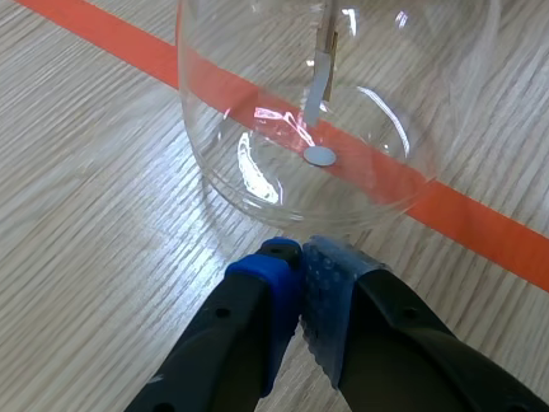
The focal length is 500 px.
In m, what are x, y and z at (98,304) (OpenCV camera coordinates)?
(-0.058, 0.032, 0.161)

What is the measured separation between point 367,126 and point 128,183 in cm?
9.6

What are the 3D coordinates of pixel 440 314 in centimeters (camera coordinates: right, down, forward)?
(5.4, 3.5, 16.1)

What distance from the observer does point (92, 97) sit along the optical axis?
0.211 meters

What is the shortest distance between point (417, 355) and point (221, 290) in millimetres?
48

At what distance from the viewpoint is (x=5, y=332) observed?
155 mm

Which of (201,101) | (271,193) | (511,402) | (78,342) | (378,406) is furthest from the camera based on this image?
(201,101)

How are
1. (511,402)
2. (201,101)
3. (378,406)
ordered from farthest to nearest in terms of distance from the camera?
(201,101)
(378,406)
(511,402)

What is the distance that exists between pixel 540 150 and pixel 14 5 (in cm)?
24.7

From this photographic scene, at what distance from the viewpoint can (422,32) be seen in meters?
0.235

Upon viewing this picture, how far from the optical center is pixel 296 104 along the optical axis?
20.5 centimetres

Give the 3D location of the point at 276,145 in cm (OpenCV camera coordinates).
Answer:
(0.1, -2.3, 19.5)

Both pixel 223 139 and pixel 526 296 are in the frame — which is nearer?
pixel 526 296

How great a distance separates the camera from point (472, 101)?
0.212 meters

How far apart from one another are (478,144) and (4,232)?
18.1 centimetres

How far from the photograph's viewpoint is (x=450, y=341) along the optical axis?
0.097 meters

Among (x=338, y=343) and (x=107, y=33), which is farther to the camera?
(x=107, y=33)

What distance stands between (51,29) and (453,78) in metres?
0.183

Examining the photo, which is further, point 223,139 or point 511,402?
point 223,139

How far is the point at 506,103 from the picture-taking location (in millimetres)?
212

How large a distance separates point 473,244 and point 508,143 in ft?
0.169

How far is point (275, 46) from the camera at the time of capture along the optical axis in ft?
0.726

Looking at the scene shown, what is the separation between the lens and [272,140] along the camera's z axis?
0.644 ft
